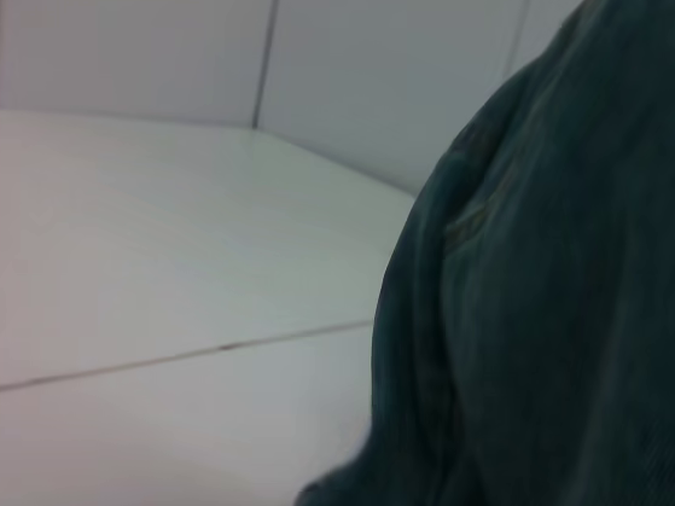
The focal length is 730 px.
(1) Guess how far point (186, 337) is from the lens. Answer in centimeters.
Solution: 40.7 centimeters
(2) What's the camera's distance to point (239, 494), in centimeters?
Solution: 29.2 centimeters
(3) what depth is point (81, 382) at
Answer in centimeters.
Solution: 34.0 centimeters
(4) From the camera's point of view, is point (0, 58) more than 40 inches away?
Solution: No
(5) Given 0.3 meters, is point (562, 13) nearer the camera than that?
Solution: No
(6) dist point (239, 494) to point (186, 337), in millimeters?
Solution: 132 millimeters
